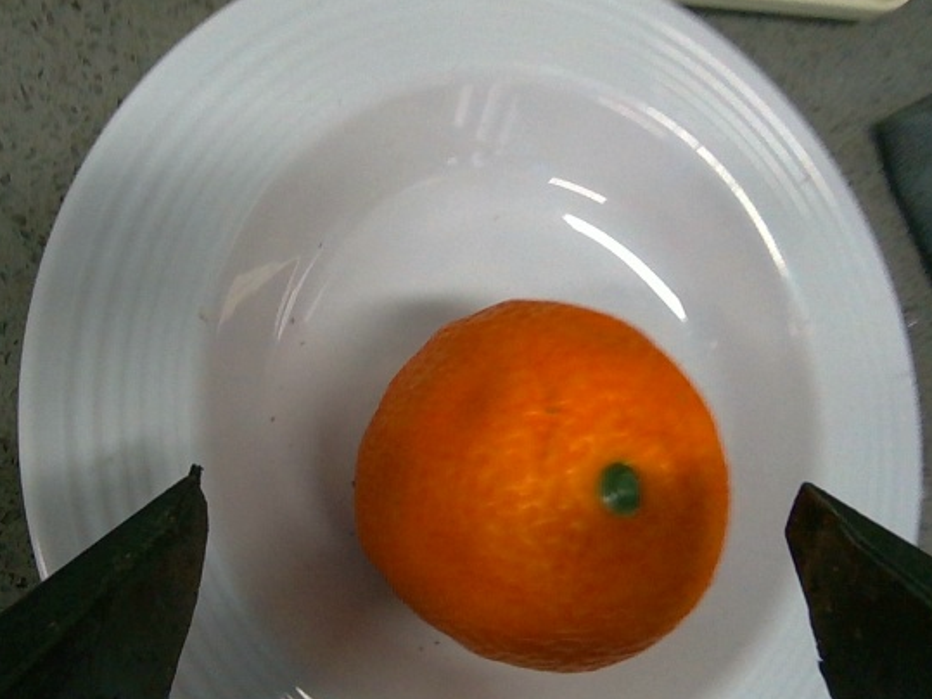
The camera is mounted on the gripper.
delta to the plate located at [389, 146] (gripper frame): 0.7 inches left, 1.3 inches up, 3.5 inches forward
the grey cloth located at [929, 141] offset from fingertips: 6.4 inches right, 0.8 inches up, 6.5 inches forward
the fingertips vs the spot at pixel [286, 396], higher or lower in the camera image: lower
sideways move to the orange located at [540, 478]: 0.3 inches right
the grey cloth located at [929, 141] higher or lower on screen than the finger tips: higher
